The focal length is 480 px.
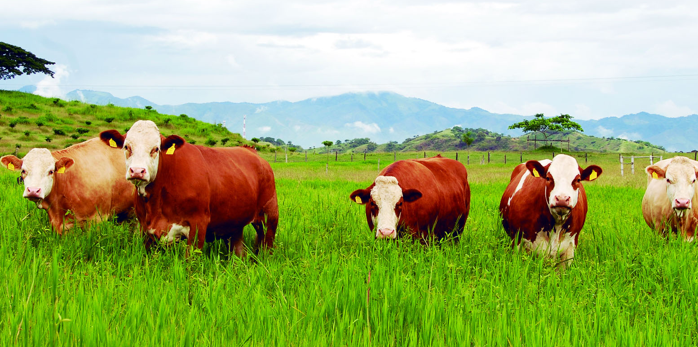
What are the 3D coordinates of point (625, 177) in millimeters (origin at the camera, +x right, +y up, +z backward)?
(12640, -206, -22102)

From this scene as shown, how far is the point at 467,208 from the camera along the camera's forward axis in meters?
8.15

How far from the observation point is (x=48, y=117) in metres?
42.9

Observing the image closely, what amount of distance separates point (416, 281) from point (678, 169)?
526cm

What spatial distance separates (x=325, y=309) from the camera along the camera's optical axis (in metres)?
3.76

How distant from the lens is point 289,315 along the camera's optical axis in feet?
11.9

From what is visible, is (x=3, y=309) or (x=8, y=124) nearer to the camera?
(x=3, y=309)

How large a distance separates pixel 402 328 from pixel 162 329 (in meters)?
1.69

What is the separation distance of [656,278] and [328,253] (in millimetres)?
3583

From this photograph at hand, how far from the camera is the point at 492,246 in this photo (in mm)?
6526

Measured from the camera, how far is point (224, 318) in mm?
3493

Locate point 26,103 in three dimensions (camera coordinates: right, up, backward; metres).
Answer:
(-31.02, 6.78, -46.65)

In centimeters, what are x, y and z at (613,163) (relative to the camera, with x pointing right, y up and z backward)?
(2626, 102, -4793)

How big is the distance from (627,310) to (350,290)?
2375 millimetres

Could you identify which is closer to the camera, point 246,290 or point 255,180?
point 246,290

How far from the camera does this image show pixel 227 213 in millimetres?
5800

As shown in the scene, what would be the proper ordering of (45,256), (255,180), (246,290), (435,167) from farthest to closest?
1. (435,167)
2. (255,180)
3. (45,256)
4. (246,290)

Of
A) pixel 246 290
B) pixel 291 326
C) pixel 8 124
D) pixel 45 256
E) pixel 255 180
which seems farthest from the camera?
pixel 8 124

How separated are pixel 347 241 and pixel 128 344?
3.81m

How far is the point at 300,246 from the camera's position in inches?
259

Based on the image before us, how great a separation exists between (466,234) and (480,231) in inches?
17.3

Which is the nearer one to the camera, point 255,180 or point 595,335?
point 595,335

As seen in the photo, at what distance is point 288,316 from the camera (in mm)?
3557
